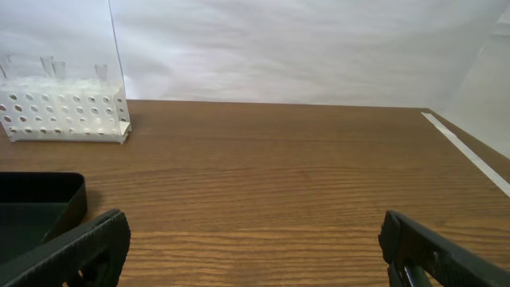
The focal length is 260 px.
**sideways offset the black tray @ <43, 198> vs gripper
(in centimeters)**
26.6 centimeters to the left or so.

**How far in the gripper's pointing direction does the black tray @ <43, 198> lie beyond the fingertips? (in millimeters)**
140 millimeters forward.

